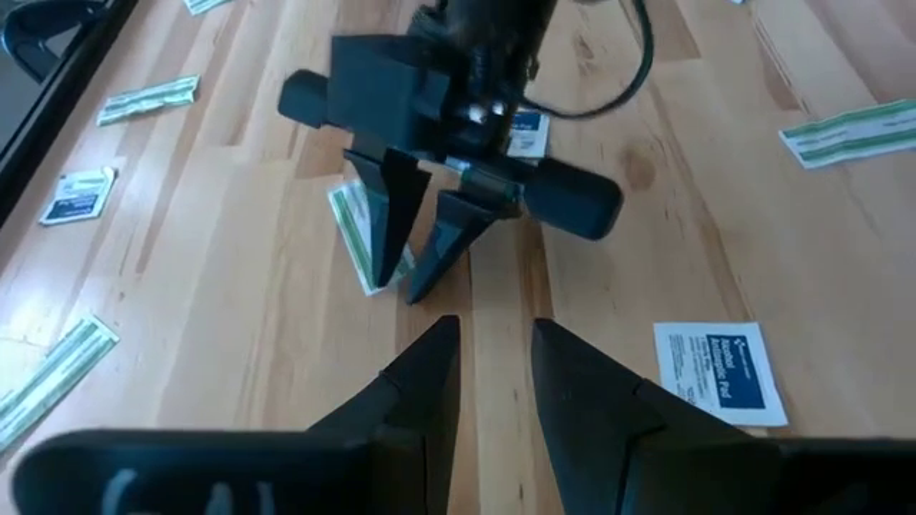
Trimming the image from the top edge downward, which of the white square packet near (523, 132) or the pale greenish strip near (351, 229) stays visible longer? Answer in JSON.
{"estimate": "the pale greenish strip"}
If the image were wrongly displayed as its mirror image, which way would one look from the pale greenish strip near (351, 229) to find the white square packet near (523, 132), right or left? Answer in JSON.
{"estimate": "left"}
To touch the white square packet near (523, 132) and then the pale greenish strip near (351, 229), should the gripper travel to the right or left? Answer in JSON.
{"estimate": "left"}
